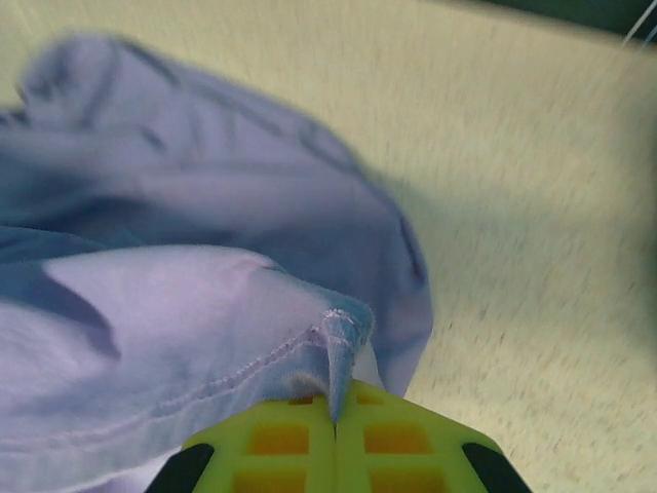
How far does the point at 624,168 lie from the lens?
37.1 centimetres

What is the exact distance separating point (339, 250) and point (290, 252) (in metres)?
0.04

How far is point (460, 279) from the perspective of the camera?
0.33 meters

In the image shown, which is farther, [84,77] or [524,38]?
[524,38]

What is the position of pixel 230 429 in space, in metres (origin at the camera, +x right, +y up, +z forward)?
(-0.017, -0.030, 0.068)

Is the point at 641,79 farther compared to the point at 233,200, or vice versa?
the point at 641,79

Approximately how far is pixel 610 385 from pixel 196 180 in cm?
36.9

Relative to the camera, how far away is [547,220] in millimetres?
352

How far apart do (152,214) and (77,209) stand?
0.204ft

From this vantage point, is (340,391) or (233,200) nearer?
(340,391)

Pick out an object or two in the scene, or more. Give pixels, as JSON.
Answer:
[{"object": "t-shirt", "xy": [175, 258]}]

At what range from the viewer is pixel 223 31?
434mm

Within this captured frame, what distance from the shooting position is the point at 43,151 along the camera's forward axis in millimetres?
349

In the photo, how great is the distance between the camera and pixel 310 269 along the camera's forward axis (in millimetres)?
319

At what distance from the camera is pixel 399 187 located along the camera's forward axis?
0.36 m

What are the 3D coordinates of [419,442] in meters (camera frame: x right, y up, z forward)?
(0.015, -0.033, 0.069)

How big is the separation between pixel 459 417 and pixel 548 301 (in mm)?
121

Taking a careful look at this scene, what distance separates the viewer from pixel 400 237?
1.096 ft
